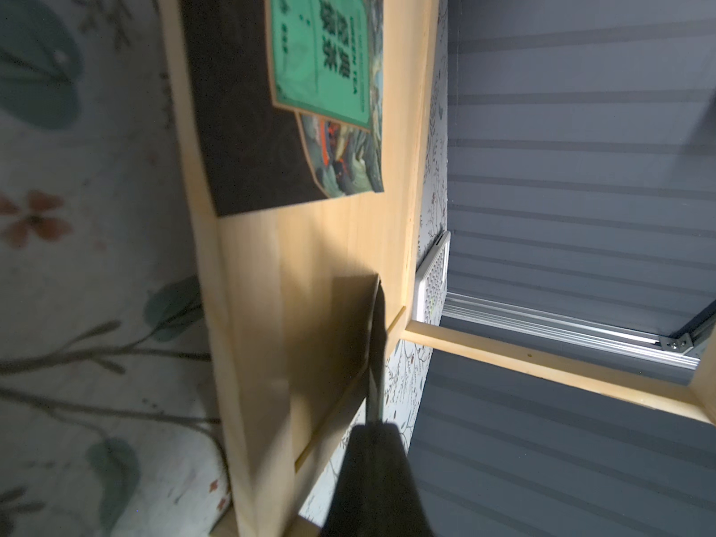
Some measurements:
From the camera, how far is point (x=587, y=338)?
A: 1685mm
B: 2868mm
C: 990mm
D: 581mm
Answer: D: 581mm
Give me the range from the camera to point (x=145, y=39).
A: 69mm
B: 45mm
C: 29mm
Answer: A: 69mm
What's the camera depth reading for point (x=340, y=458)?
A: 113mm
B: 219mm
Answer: B: 219mm
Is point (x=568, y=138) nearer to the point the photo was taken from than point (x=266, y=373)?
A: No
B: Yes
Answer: A: No
